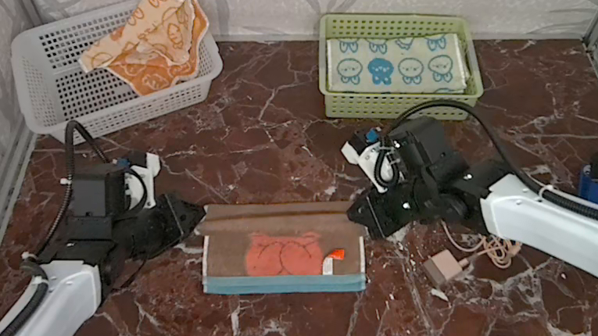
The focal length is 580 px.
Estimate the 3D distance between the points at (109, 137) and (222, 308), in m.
0.396
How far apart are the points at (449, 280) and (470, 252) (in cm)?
6.9
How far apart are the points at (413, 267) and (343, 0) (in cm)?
57.3
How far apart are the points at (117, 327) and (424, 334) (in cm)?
46.1
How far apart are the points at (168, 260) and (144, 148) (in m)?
0.232
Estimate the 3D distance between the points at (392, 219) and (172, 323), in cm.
37.3
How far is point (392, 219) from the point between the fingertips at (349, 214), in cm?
10.8
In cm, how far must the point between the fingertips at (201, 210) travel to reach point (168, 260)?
12.1
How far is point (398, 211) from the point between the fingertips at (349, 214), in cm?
12.5
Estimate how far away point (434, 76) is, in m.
1.109
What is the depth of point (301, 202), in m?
1.002
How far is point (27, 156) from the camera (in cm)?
107.0
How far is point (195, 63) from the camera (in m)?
1.166
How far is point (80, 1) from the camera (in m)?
1.219
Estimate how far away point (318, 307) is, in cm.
88.5
